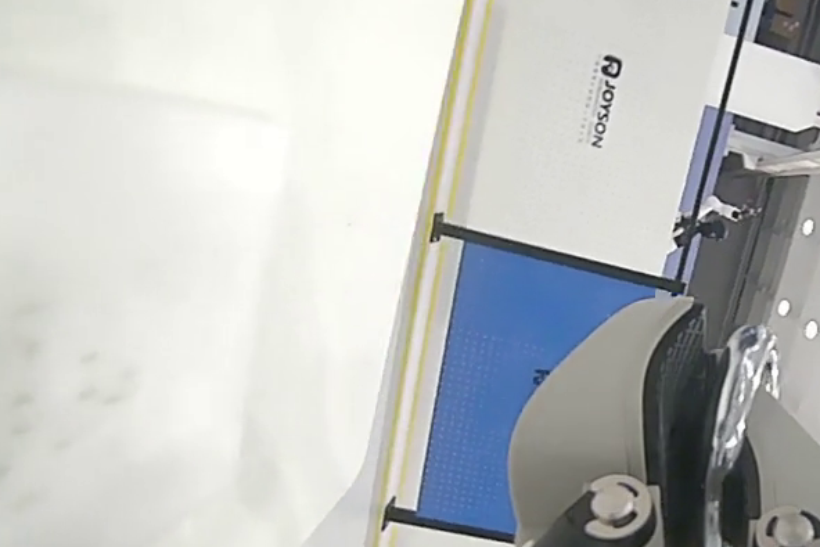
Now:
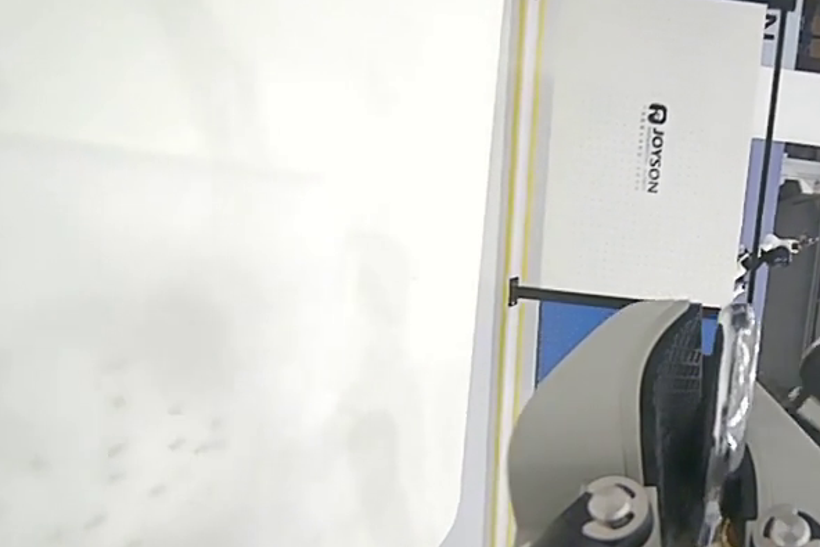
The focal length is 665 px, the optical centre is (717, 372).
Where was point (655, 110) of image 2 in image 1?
[610, 62]
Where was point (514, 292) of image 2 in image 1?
[437, 229]
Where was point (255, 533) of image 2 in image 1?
[156, 487]
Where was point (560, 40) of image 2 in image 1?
out of view
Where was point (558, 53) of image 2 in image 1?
out of view
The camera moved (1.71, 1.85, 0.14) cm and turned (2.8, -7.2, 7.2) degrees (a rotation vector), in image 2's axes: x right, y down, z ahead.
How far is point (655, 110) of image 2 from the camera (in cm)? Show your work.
In image 1: (610, 62)
Lens distortion: small
Corrected for the turn = (610, 62) rotated by (-2.8, 7.2, -7.2) degrees = (661, 115)
Parallax in x = 661 − 655 = 6 px, too small to triangulate
Estimated depth ≈ 298.5 cm
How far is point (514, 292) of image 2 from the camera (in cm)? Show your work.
In image 1: (437, 229)
Lens distortion: small
Corrected for the turn = (437, 229) rotated by (-2.8, 7.2, -7.2) degrees = (520, 297)
Parallax in x = 520 − 514 = 6 px, too small to triangulate
Estimated depth ≈ 319.6 cm
